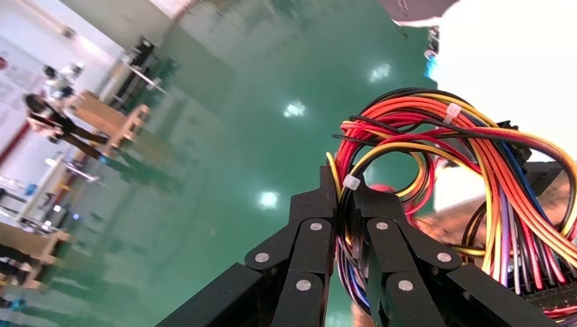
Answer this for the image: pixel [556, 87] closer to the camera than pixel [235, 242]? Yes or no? Yes.
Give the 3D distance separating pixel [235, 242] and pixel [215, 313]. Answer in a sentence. Taking depth into account, pixel [235, 242] and pixel [215, 313] are 2.330 m apart.
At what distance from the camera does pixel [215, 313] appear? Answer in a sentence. Looking through the camera, pixel [215, 313] is about 0.086 m away.
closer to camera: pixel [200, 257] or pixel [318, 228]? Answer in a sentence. Depth-wise, of pixel [200, 257] and pixel [318, 228], the nearer is pixel [318, 228].
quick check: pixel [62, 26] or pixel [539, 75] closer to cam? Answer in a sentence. Of pixel [539, 75] and pixel [62, 26], the one nearer the lens is pixel [539, 75].
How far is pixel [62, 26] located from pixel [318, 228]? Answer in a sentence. In the real scene, pixel [62, 26] and pixel [318, 228] are separated by 6.755 m, point to point.
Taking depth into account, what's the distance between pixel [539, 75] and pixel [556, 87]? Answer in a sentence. A string stretched from pixel [539, 75] to pixel [556, 87] would measure 0.039 m.
